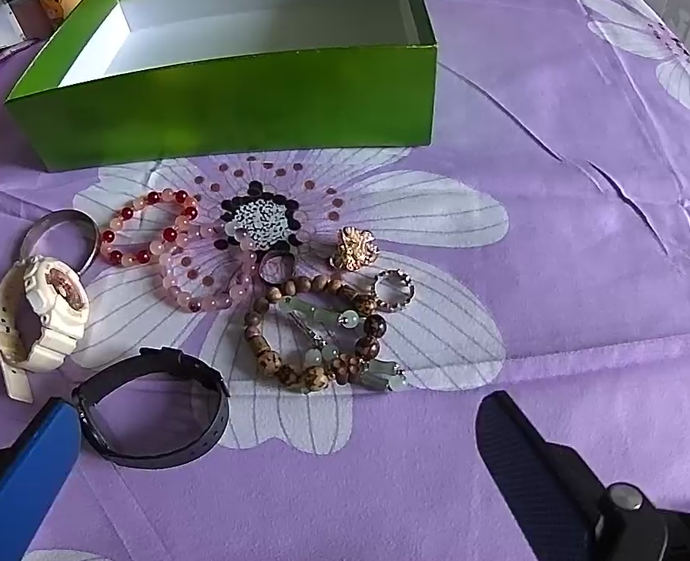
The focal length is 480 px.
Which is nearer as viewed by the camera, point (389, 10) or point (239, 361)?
point (239, 361)

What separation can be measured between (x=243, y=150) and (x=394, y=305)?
0.143 meters

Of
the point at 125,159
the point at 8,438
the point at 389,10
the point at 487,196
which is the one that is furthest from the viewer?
the point at 389,10

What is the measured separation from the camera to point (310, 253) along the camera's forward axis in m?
0.251

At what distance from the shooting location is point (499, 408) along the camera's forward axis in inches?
3.91

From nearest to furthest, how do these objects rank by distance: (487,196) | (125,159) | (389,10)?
1. (487,196)
2. (125,159)
3. (389,10)

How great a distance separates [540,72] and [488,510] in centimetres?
31.3

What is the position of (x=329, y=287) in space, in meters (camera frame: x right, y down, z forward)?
(-0.007, 0.003, 0.234)

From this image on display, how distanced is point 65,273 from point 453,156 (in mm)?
238

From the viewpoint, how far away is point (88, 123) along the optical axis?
0.854 feet

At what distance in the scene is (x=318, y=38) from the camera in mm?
357

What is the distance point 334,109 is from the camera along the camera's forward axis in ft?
0.853

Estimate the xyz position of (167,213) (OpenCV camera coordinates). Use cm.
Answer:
(-10.7, -4.1, 27.2)

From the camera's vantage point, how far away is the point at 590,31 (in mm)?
362

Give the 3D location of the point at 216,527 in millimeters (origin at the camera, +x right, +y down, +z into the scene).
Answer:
(-52, 108, 180)

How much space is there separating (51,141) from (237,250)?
0.162 metres

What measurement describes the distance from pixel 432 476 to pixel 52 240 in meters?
0.264

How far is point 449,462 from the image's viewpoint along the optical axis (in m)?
0.193

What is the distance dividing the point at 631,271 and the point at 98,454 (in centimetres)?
29.7

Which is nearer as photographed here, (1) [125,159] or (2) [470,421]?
(2) [470,421]

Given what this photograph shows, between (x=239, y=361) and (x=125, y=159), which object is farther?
(x=125, y=159)

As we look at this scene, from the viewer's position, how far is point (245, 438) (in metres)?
0.202

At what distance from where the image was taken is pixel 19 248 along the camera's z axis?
263 mm
